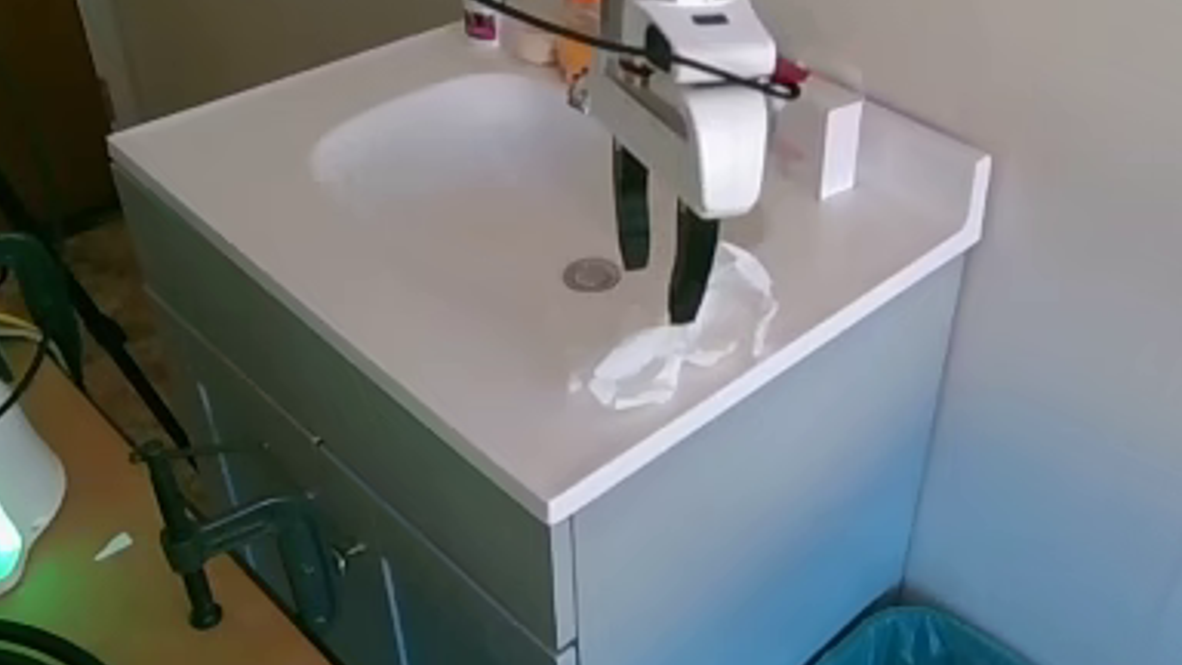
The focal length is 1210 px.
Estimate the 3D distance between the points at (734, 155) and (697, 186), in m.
0.029
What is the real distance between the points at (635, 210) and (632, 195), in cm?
1.2
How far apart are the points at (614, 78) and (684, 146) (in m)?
0.120
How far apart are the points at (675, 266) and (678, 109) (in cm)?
10.6
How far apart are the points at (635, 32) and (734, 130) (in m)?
0.086
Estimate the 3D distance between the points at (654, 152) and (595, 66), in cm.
11.1
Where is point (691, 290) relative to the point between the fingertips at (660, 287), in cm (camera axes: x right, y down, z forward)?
2.2, 0.2, -5.0
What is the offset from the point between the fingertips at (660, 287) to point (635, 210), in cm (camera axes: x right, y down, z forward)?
-1.8, -5.4, 1.3
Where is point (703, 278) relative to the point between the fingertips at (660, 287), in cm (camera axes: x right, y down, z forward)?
3.0, -0.6, -5.2
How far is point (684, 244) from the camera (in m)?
0.757
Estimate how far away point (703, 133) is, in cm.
68.5
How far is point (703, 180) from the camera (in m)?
0.696
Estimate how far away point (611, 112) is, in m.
0.821
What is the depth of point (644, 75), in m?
0.740
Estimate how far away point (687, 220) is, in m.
0.747
